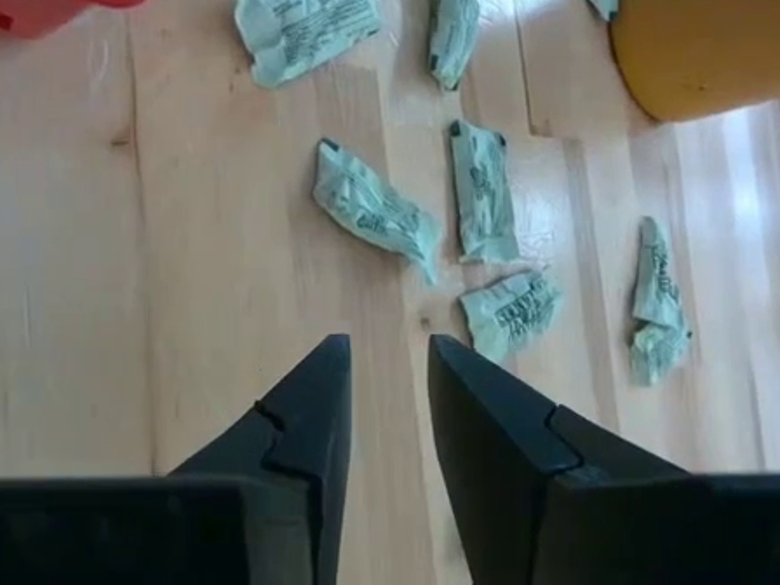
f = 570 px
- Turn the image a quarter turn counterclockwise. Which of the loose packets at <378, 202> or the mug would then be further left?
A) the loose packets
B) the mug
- B
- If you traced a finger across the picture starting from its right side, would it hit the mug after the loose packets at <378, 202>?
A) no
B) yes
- A
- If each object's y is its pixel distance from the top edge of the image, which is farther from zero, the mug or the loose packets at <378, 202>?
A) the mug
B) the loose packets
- B
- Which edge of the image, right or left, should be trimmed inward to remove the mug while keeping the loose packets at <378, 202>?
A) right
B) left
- A
